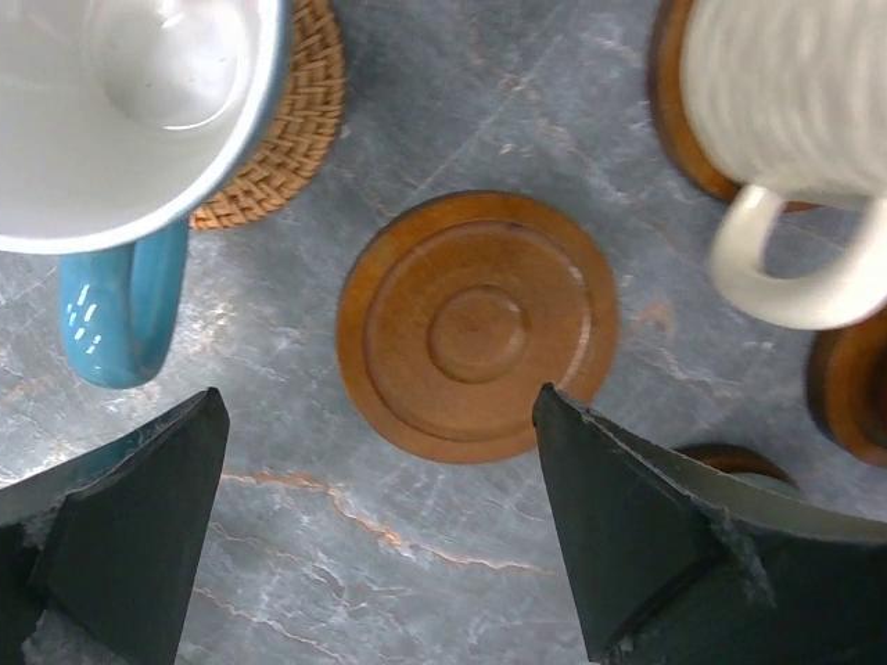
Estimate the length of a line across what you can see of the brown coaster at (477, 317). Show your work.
True size ~ 10.8 cm
Opposite edges: (365, 419), (581, 229)
Size in pixels = sqrt((581 - 365)**2 + (419 - 229)**2) = 288 px
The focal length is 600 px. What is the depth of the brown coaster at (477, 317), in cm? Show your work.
Depth = focal length * true size / size in pixels = 600 * 10.8 / 288 = 22.5 cm
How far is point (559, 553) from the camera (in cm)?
28.2
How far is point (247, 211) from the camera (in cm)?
21.0
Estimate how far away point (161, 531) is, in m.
0.107
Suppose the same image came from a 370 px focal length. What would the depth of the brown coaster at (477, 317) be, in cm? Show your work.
Depth = focal length * true size / size in pixels = 370 * 10.8 / 288 = 13.9 cm
